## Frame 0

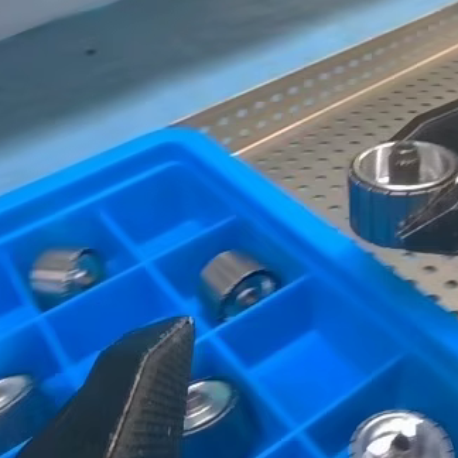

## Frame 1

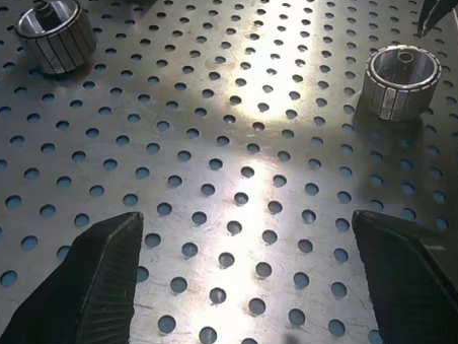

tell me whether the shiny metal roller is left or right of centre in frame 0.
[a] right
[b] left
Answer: a
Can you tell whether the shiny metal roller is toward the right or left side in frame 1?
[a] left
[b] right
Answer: a
